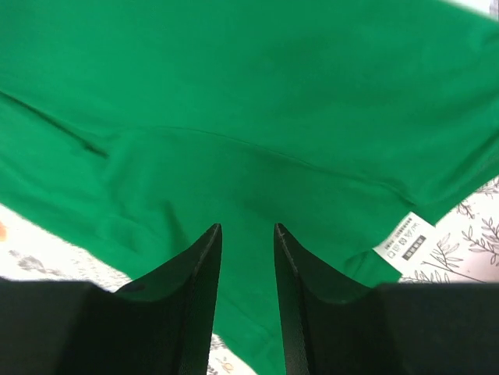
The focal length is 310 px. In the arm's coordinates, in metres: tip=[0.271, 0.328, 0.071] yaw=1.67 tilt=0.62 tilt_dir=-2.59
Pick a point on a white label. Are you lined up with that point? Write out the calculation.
White label: pixel (406, 246)
Spot straight below the gripper: (271, 197)
Offset right in the image ≈ 0.083 m
Offset up in the image ≈ -0.024 m
Image right, in the arm's axes = (cos(yaw), sin(yaw)) = (cos(1.67), sin(1.67)) = (-0.099, 0.995)
Image up, in the arm's axes = (-sin(yaw), cos(yaw)) = (-0.995, -0.099)
Move = offset right * image right + offset up * image up = 0.083 * (-0.099, 0.995) + (-0.024) * (-0.995, -0.099) = (0.016, 0.085) m
New position = tip + move = (0.271, 0.328) + (0.016, 0.085) = (0.287, 0.413) m
Length of the move = sqrt(0.016^2 + 0.085^2) = 0.086 m
Lined up (within 0.02 m)? 0.086 >= 0.02, so no
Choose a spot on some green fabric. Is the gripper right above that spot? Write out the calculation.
Green fabric: pixel (160, 120)
Spot straight below the gripper: (271, 197)
Offset right in the image ≈ -0.073 m
Offset up in the image ≈ 0.045 m
Image right, in the arm's axes = (cos(yaw), sin(yaw)) = (cos(1.67), sin(1.67)) = (-0.099, 0.995)
Image up, in the arm's axes = (-sin(yaw), cos(yaw)) = (-0.995, -0.099)
Move = offset right * image right + offset up * image up = -0.073 * (-0.099, 0.995) + 0.045 * (-0.995, -0.099) = (-0.038, -0.077) m
New position = tip + move = (0.271, 0.328) + (-0.038, -0.077) = (0.233, 0.251) m
Length of the move = sqrt((-0.038)^2 + (-0.077)^2) = 0.086 m
Lined up (within 0.02 m)? 0.086 >= 0.02, so no
